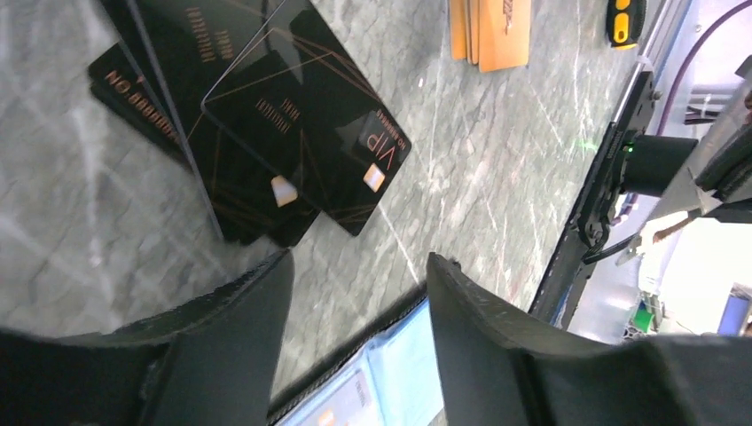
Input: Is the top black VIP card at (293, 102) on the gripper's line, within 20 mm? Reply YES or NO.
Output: NO
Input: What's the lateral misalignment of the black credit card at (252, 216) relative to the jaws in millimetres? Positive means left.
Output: +38
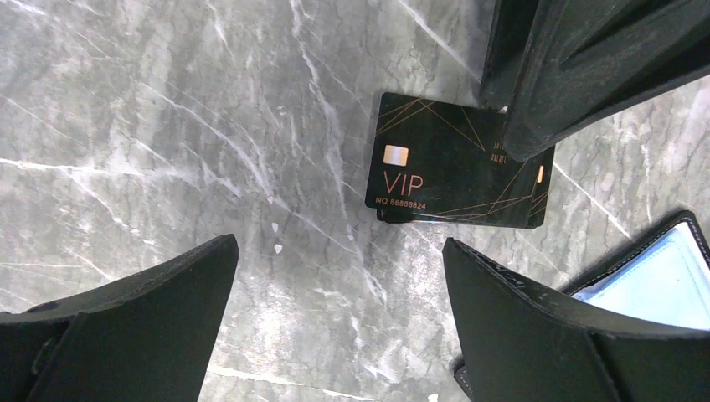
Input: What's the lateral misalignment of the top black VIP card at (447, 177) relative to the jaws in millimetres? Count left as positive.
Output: -51
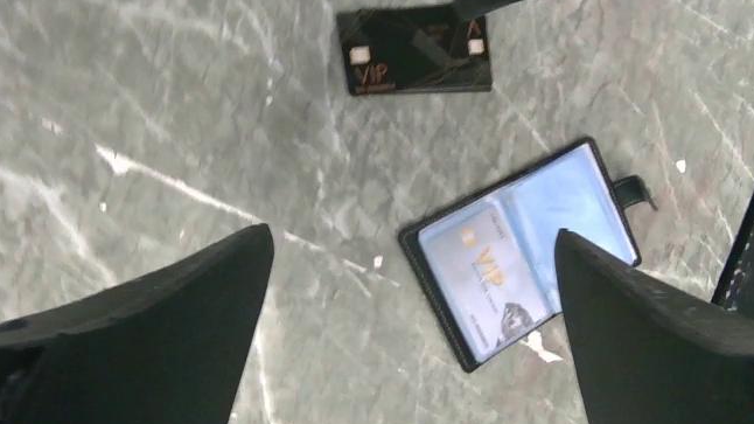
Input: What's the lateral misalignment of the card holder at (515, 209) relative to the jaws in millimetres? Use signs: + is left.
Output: -61
